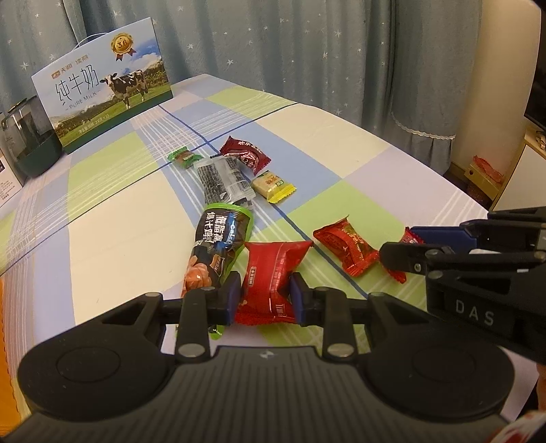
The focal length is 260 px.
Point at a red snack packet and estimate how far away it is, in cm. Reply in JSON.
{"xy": [270, 276], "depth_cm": 14.3}
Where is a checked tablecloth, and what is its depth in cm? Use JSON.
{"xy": [113, 211], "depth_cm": 25.7}
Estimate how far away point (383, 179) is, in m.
0.24
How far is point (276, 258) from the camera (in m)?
0.15
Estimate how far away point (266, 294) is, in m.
0.14
